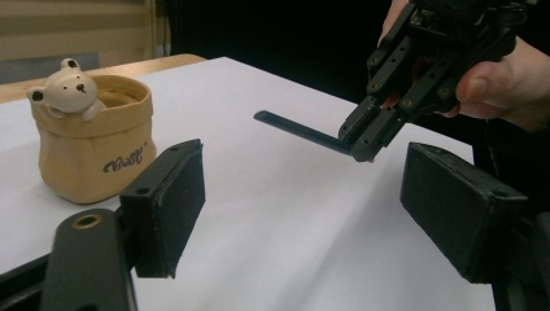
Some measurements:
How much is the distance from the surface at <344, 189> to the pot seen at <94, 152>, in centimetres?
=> 22.6 cm or so.
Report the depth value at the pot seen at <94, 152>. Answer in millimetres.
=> It's about 196 mm away.
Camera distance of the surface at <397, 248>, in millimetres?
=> About 239 mm.
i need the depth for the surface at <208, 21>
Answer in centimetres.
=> That's 128.8 cm.
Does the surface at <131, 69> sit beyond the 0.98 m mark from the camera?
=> no
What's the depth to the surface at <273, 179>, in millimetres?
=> I'd say 287 mm.
